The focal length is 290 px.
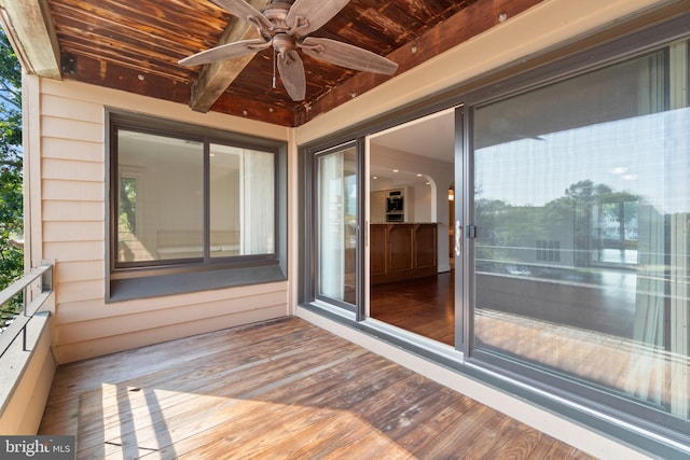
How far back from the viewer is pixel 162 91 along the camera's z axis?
2.94 m

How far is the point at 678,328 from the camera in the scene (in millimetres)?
1332

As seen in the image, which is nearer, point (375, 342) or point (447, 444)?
point (447, 444)

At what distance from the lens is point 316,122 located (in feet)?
11.5

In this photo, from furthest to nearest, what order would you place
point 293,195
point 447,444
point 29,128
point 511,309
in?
point 293,195
point 29,128
point 511,309
point 447,444

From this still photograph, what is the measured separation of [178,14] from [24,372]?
2406 mm

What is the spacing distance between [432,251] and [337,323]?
3933 mm

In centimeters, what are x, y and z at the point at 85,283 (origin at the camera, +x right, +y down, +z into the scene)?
(-234, 49, 261)

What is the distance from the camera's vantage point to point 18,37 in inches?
77.0

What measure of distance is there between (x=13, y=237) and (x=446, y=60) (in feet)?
23.9

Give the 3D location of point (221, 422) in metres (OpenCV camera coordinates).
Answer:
(-0.75, 1.18, 1.76)

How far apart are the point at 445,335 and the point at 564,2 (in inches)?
102

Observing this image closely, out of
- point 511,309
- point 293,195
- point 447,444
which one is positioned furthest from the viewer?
point 293,195

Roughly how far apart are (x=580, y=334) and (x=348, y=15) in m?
2.51

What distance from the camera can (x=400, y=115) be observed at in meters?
2.59

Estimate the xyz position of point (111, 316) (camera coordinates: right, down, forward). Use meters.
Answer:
(-2.20, 0.81, 2.72)

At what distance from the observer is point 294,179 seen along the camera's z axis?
150 inches

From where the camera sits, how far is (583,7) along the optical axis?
4.94ft

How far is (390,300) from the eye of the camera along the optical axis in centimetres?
430

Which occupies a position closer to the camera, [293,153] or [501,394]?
[501,394]

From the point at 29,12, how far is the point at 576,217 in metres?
3.40

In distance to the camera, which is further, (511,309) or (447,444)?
(511,309)

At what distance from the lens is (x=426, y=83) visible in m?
2.27
